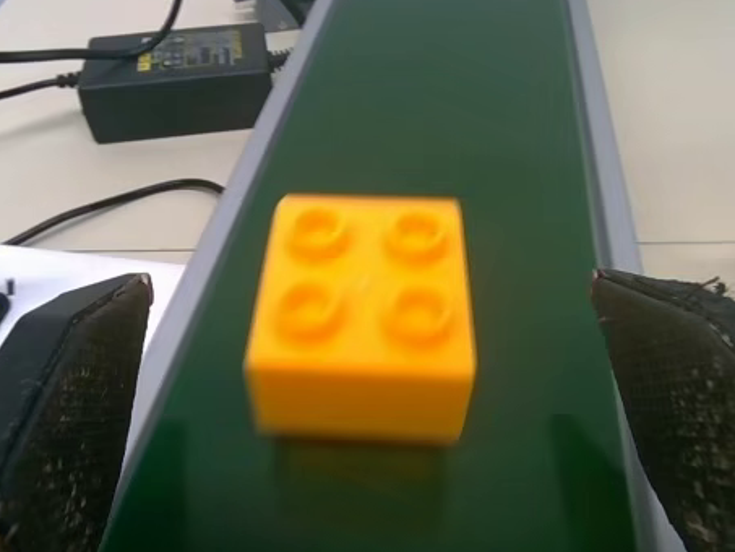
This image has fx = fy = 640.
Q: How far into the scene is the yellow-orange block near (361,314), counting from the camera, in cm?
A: It's roughly 9.8 cm from the lens.
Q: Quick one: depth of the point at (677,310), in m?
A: 0.079 m or so.
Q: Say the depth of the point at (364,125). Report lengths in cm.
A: Its depth is about 17.5 cm.
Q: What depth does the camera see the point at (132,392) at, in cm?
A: It's about 9.2 cm away.
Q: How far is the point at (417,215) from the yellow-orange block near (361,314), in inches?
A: They're about 0.9 in apart.
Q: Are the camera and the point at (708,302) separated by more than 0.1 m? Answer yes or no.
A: no
